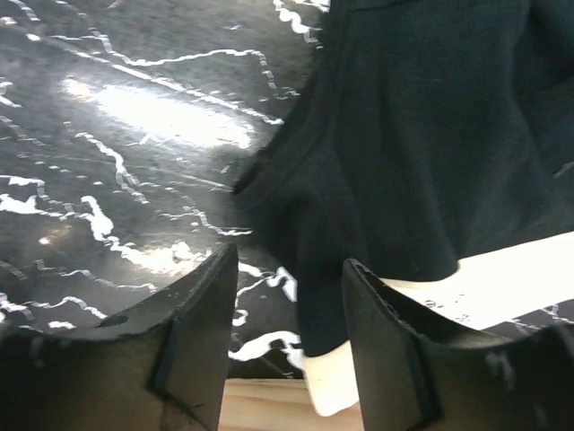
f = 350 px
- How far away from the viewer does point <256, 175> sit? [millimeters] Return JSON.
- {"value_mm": 170}
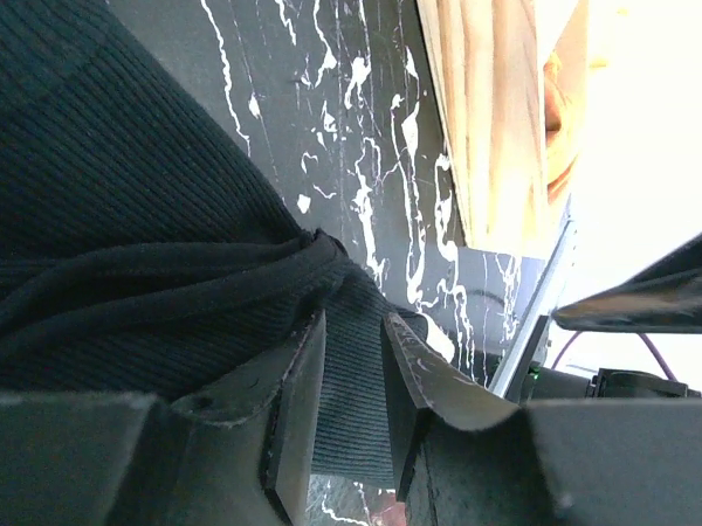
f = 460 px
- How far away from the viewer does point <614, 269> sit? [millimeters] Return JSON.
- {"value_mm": 702}
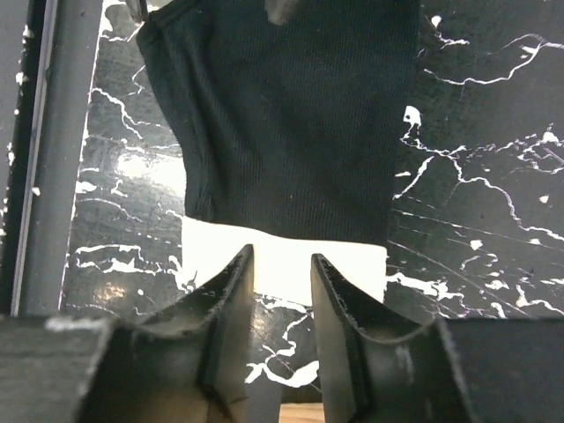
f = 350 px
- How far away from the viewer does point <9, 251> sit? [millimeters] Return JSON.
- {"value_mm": 231}
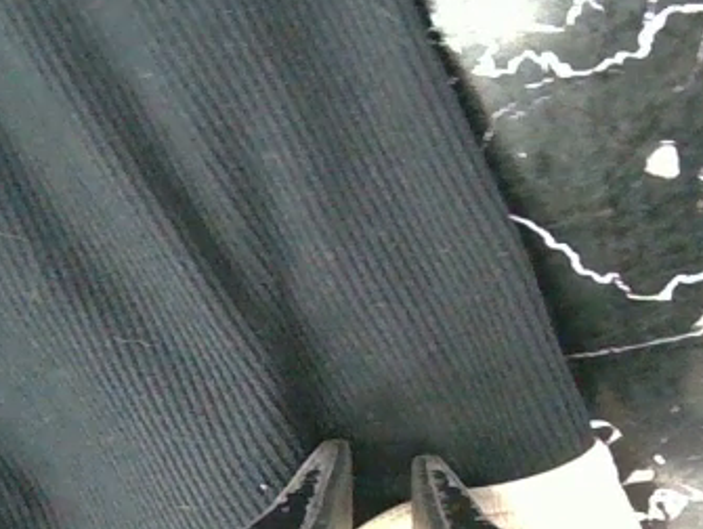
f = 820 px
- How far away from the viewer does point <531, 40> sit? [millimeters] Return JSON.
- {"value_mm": 124}
